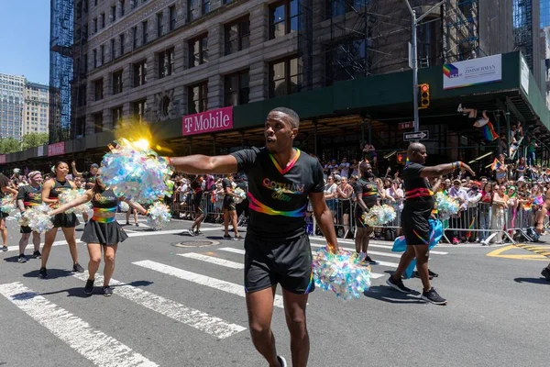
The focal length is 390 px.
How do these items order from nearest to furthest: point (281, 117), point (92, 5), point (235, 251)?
point (281, 117) → point (235, 251) → point (92, 5)

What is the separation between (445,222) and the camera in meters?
11.0

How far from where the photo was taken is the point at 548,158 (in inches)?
1340

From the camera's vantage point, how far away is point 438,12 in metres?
20.2

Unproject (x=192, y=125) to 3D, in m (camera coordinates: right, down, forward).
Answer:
(-4.82, -3.38, 22.86)

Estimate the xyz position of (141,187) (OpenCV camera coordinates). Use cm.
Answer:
(-83, 3, 246)

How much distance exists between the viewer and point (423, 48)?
68.2ft

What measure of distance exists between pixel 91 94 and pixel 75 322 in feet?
141

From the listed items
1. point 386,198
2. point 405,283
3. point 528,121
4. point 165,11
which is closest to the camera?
point 405,283

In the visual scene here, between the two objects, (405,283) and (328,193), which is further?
(328,193)

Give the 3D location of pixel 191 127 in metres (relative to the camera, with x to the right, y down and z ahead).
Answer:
(-4.88, -3.28, 22.92)

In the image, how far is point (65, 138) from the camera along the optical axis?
45.0 m

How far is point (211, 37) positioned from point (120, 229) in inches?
1002

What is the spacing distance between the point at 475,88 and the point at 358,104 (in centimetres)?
424

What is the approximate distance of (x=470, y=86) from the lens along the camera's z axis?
1395cm

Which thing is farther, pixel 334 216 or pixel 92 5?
pixel 92 5

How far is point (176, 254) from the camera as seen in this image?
871cm

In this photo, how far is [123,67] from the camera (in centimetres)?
3738

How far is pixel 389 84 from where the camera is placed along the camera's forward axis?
15773mm

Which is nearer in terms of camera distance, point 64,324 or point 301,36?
point 64,324

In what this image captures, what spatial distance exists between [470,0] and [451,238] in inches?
617

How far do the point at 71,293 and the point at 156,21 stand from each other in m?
32.7

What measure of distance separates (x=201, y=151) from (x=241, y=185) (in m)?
17.7
